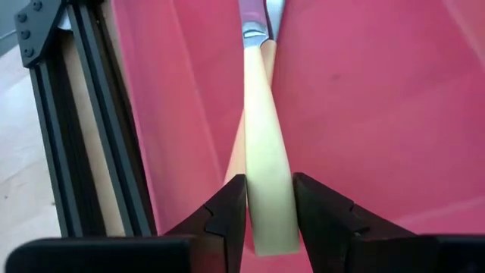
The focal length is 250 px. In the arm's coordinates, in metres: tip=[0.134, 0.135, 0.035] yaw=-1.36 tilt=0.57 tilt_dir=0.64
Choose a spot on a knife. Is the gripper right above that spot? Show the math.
Knife: at (268, 174)
Where the gripper would land: (267, 181)
Offset right in the picture ≈ 0.002 m
Offset up in the picture ≈ 0.003 m
Picture right, in the arm's axes = (cos(yaw), sin(yaw)) = (cos(-1.36), sin(-1.36)) = (0.209, -0.978)
Picture up, in the arm's axes = (-sin(yaw), cos(yaw)) = (0.978, 0.209)
Move = offset right × picture right + offset up × picture up = 0.002 × (0.209, -0.978) + 0.003 × (0.978, 0.209) = (0.003, -0.001) m
New position = tip + move = (0.134, 0.135) + (0.003, -0.001) = (0.137, 0.134) m
Distance to move = √(0.003² + (-0.001)²) = 0.003 m
Lined up (within 0.02 m)? 0.003 < 0.02, so yes
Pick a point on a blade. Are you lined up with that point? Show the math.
Blade: at (258, 29)
Where the gripper would land: (267, 181)
Offset right in the picture ≈ -0.007 m
Offset up in the picture ≈ 0.087 m
Picture right, in the arm's axes = (cos(yaw), sin(yaw)) = (cos(-1.36), sin(-1.36)) = (0.209, -0.978)
Picture up, in the arm's axes = (-sin(yaw), cos(yaw)) = (0.978, 0.209)
Move = offset right × picture right + offset up × picture up = -0.007 × (0.209, -0.978) + 0.087 × (0.978, 0.209) = (0.084, 0.025) m
New position = tip + move = (0.134, 0.135) + (0.084, 0.025) = (0.218, 0.160) m
Distance to move = √(0.084² + 0.025²) = 0.088 m
Lined up (within 0.02 m)? 0.088 ≥ 0.02, so no
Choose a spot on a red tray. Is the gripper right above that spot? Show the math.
Red tray: at (380, 80)
Where the gripper would land: (267, 181)
Offset right in the picture ≈ 0.062 m
Offset up in the picture ≈ 0.060 m
Picture right, in the arm's axes = (cos(yaw), sin(yaw)) = (cos(-1.36), sin(-1.36)) = (0.209, -0.978)
Picture up, in the arm's axes = (-sin(yaw), cos(yaw)) = (0.978, 0.209)
Move = offset right × picture right + offset up × picture up = 0.062 × (0.209, -0.978) + 0.060 × (0.978, 0.209) = (0.072, -0.048) m
New position = tip + move = (0.134, 0.135) + (0.072, -0.048) = (0.206, 0.087) m
Distance to move = √(0.072² + (-0.048)²) = 0.087 m
Lined up (within 0.02 m)? 0.087 ≥ 0.02, so no
